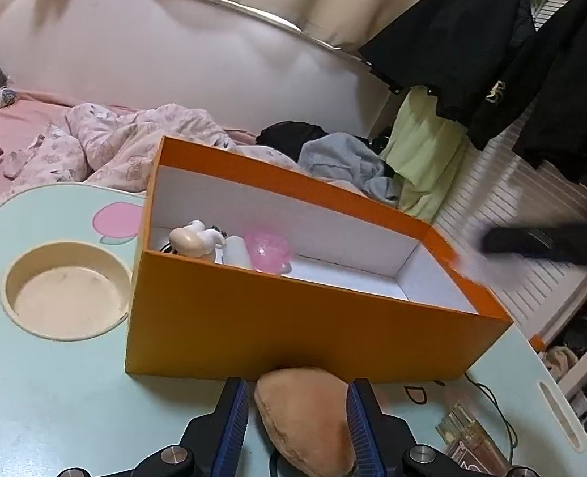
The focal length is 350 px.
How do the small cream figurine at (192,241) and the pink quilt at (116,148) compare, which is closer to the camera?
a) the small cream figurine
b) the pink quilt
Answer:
a)
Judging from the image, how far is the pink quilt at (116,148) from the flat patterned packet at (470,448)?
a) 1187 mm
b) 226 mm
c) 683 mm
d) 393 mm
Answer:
c)
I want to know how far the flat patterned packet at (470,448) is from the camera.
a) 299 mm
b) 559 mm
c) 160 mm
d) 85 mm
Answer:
c)
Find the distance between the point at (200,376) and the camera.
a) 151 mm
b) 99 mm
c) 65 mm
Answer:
a)
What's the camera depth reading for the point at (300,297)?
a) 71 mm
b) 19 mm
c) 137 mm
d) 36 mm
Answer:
c)
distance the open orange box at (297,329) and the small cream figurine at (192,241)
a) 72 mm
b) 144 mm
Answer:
a)
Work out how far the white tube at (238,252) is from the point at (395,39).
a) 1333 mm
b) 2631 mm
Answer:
a)
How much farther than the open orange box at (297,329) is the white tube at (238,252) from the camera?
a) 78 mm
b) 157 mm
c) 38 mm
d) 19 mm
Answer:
a)
